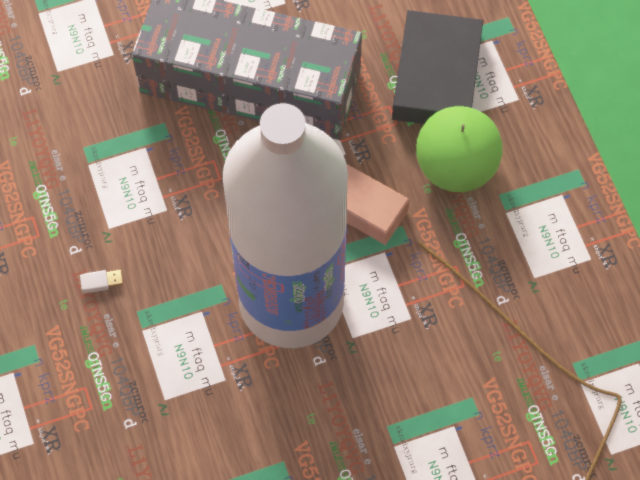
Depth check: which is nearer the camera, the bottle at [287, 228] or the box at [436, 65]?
That's the bottle.

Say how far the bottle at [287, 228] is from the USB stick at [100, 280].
Just about 0.9 feet.

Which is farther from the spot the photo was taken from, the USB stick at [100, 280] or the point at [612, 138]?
the point at [612, 138]

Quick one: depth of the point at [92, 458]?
It's about 4.3 feet away.

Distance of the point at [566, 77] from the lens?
I'd estimate 7.7 feet.

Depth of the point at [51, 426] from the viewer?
Roughly 4.3 feet from the viewpoint.

